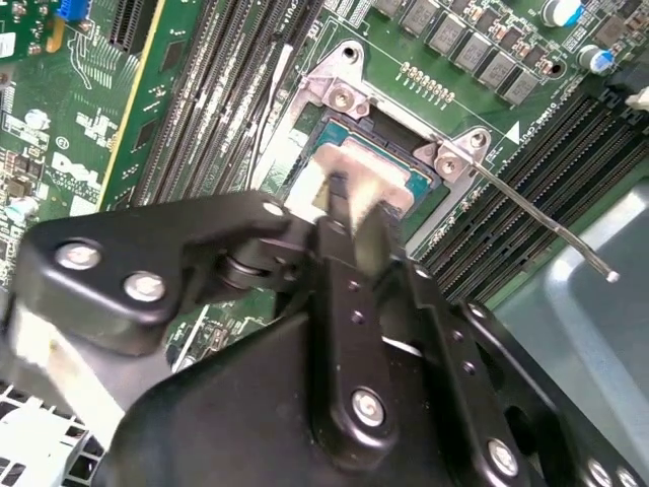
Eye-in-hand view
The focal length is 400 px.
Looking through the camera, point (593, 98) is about 133 mm away.
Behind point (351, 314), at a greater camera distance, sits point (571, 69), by 52 mm.
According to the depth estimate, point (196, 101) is 146 mm from the camera.
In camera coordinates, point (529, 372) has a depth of 101 mm.
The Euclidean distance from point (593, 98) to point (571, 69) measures 12 mm.
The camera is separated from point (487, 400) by 78 mm.
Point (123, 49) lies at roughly 131 mm from the camera.
